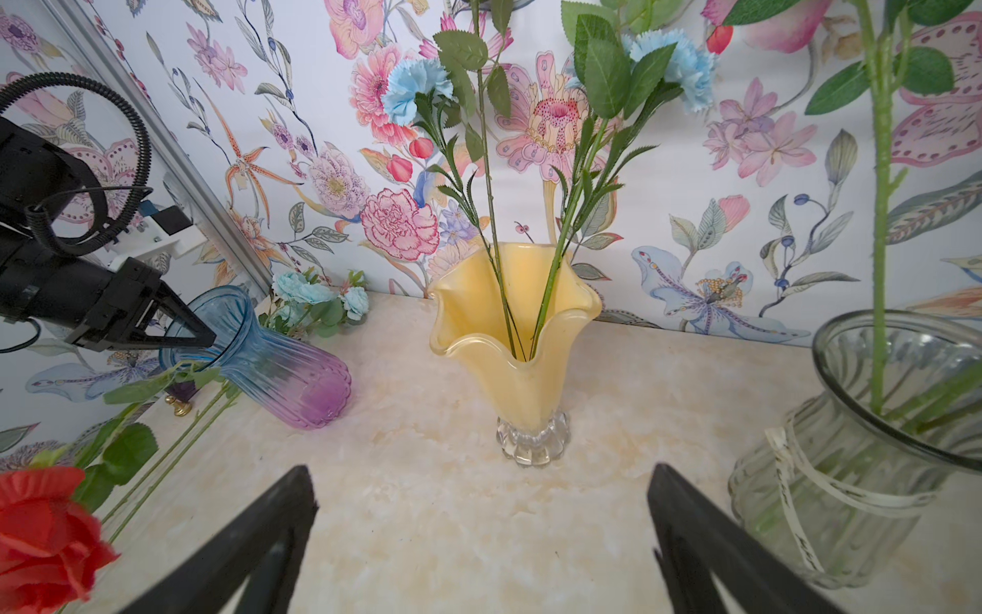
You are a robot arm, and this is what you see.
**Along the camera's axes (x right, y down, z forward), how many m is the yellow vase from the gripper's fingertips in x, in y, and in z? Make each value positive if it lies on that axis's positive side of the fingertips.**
[-0.002, -0.023, 0.254]

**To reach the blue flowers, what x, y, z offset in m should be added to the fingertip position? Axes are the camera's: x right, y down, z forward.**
[-0.064, -0.221, 0.215]

